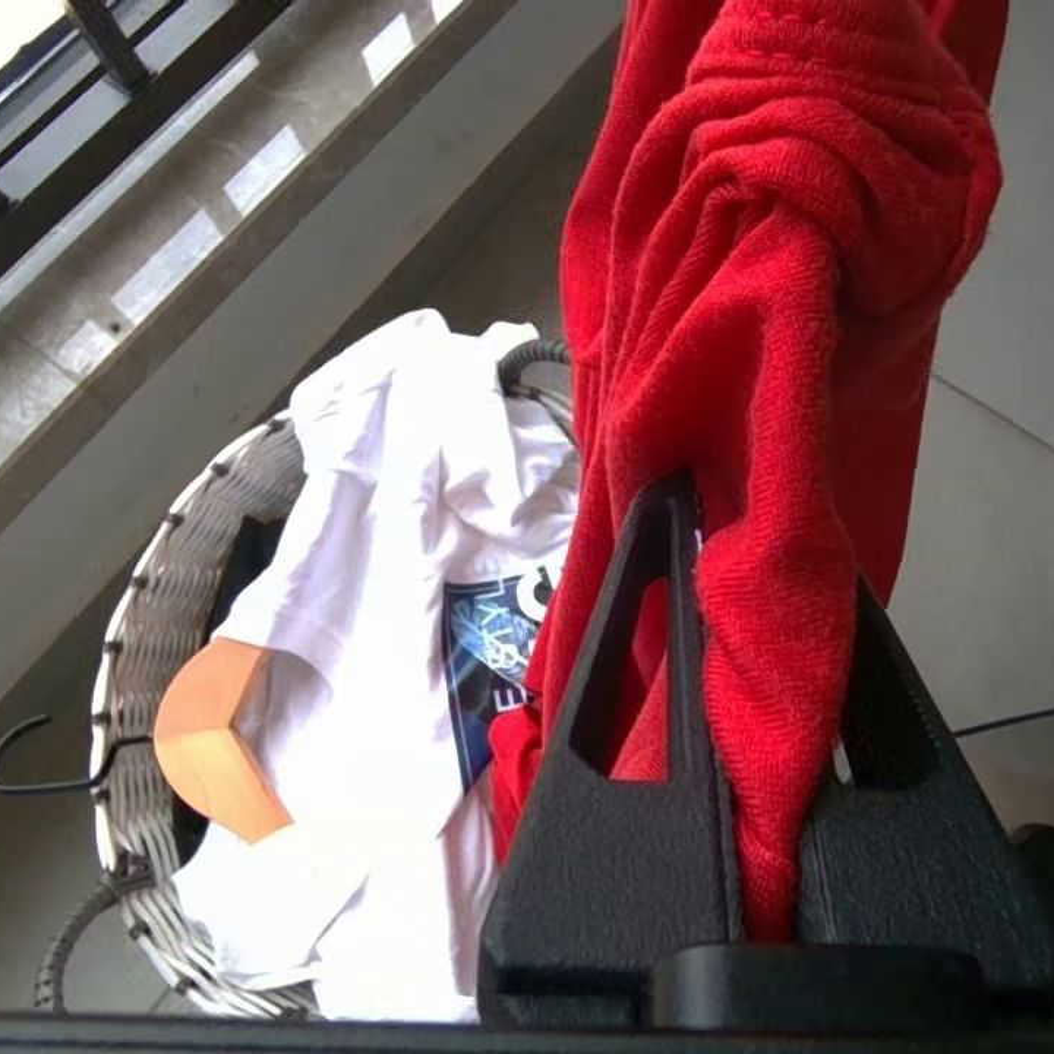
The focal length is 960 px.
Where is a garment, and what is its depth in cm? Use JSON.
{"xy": [394, 605], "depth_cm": 54.2}
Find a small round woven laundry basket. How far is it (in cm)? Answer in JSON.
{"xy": [251, 480], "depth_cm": 58.2}
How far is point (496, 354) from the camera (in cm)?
55.6
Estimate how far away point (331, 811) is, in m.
0.52
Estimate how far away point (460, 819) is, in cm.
50.9
